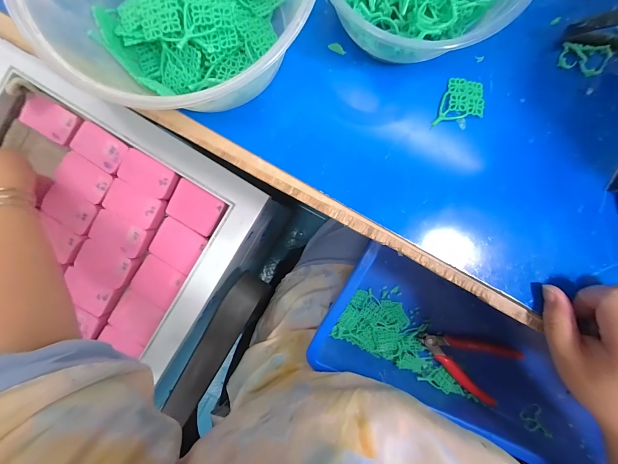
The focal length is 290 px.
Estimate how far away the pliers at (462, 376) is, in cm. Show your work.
Edge pixels: (422, 337), (522, 358)
True span parallel to the image plane ≈ 12.8 cm
Span in the image = √((522 - 422)² + (358 - 337)²) = 102 px
Depth = focal length × true span / span in the image = 290 × 12.8 / 102 = 36.4 cm
